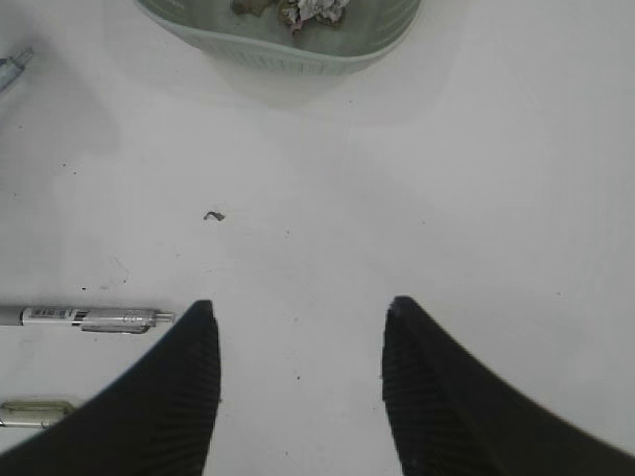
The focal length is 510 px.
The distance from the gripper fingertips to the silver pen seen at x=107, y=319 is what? My estimate: 249mm.
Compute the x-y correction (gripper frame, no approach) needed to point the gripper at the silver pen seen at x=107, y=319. Move 120mm left and 131mm down.
